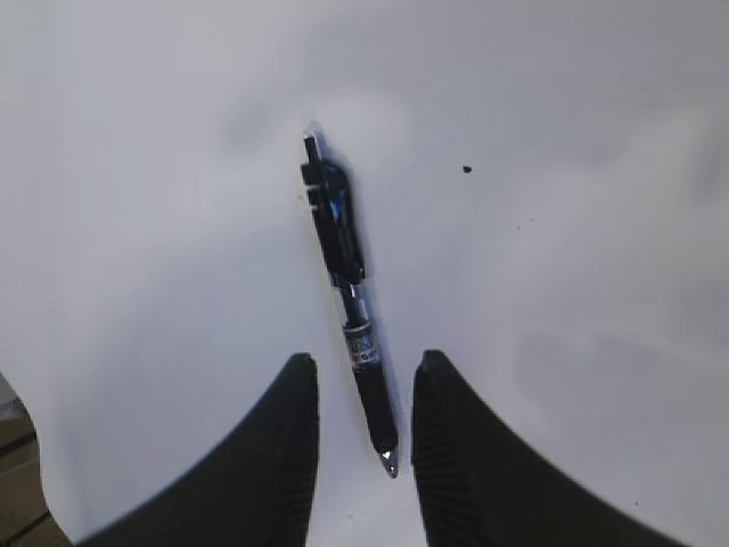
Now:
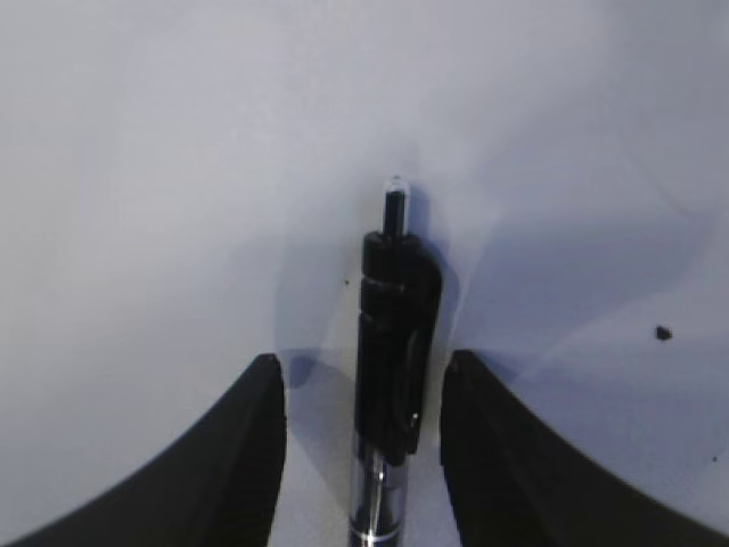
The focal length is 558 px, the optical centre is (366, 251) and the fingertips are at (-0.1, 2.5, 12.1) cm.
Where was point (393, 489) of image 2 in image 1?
[359, 298]
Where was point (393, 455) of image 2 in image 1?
[352, 279]
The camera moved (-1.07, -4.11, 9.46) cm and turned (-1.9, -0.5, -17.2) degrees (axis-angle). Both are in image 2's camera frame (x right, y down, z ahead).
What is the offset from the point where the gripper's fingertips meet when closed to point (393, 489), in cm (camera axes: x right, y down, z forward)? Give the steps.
In image 1: (359, 298)
Lens distortion: small
With the camera's turn undone = (359, 298) rotated by (1.9, 0.5, 17.2) degrees = (353, 276)
Parallax in y = 276 − 489 = -213 px
Pixels from centre = 276 − 251 = 25 px
Depth = (focal length × move down − pixels from centre × move ahead) ÷ parallax = (558 × (-4.11) − 25 × 9.46) ÷ (-213) = (-2293.38 − 236.5) ÷ (-213) = -2529.88 ÷ (-213) = 11.9 cm
Right of the camera = (x − centre x) × depth ÷ focal length = (393 − 366) × 11.9 ÷ 558 = 0.6 cm
Down from the camera = (y − centre y) × depth ÷ focal length = (489 − 251) × 11.9 ÷ 558 = 5.1 cm
Offset = (right, down, depth) − fingertips = (0.6, 5.1, 11.9) − (-0.1, 2.5, 12.1) = (0.7, 2.6, -0.2) cm
Is that point where the fingertips would close? no
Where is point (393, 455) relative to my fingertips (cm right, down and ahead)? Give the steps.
In image 1: (352, 279)
Lens distortion: small
With the camera's turn undone = (352, 279) rotated by (1.9, 0.5, 17.2) degrees = (352, 256)
Parallax in y = 256 − 455 = -199 px
Pixels from centre = 256 − 251 = 5 px
Depth = (focal length × move down − pixels from centre × move ahead) ÷ parallax = (558 × (-4.11) − 5 × 9.46) ÷ (-199) = (-2293.38 − 47.3) ÷ (-199) = -2340.68 ÷ (-199) = 11.8 cm
Right of the camera = (x − centre x) × depth ÷ focal length = (393 − 366) × 11.8 ÷ 558 = 0.6 cm
Down from the camera = (y − centre y) × depth ÷ focal length = (455 − 251) × 11.8 ÷ 558 = 4.3 cm
Offset = (right, down, depth) − fingertips = (0.6, 4.3, 11.8) − (-0.1, 2.5, 12.1) = (0.7, 1.8, -0.3) cm
Is that point where the fingertips would close? maybe
